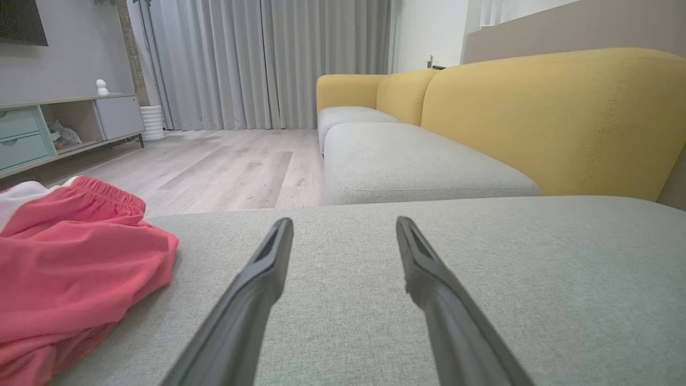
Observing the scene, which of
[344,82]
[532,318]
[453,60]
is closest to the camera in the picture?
[532,318]

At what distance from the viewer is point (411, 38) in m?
2.523

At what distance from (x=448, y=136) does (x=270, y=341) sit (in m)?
1.302

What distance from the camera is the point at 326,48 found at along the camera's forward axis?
3.242 metres

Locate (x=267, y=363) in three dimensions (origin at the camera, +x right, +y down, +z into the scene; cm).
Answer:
(-5.5, 11.5, 18.8)

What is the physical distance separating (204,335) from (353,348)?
161mm

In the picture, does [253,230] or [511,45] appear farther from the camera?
[511,45]

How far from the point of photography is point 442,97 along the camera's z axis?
135.0cm

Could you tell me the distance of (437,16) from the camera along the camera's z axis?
1.978 metres

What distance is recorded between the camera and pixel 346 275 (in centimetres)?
27.0

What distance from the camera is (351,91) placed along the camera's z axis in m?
2.691

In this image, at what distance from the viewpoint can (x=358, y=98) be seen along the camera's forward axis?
106.57 inches

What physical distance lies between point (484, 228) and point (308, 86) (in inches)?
136.86

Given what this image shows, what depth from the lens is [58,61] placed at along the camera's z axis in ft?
6.255

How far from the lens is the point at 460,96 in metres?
1.185

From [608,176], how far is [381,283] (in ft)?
2.440

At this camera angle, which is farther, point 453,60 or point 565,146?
point 453,60

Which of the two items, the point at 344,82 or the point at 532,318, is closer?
the point at 532,318

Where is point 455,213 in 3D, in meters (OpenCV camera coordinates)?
(0.177, 0.014, 0.410)

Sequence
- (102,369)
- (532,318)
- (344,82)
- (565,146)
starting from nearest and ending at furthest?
(102,369) < (532,318) < (565,146) < (344,82)

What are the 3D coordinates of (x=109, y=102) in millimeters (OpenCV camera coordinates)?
(-1877, -820, 2027)

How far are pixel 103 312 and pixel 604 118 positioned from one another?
3.085 ft

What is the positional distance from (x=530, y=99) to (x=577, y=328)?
816mm
